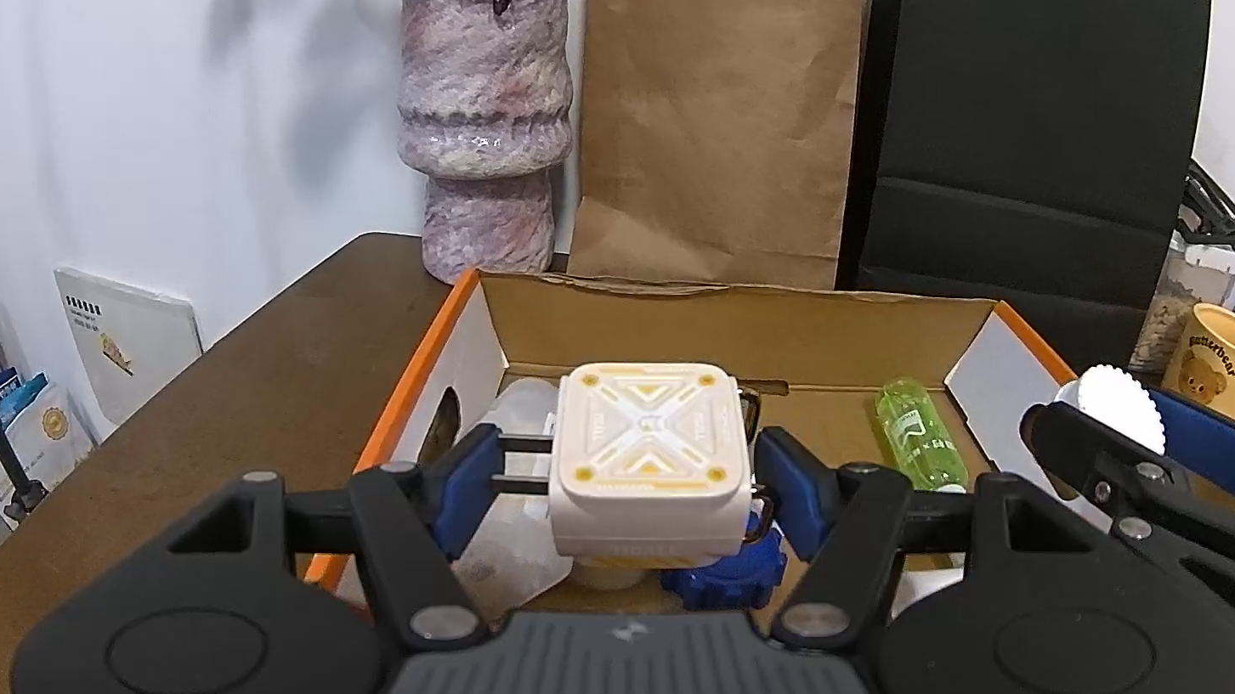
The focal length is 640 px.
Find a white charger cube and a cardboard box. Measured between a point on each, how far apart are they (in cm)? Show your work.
White charger cube: pixel (648, 487), depth ≈ 12.1 cm
Cardboard box: pixel (818, 357), depth ≈ 38.0 cm
Offset in the image plane ≈ 11.2 cm
Depth offset = 38.0 − 12.1 = 25.9 cm
Distance = √(offset in the image plane² + depth offset²) = √(11.2² + 25.9²) = 28.2 cm
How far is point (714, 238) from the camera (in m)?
0.467
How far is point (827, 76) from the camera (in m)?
0.418
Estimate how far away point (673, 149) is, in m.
0.460
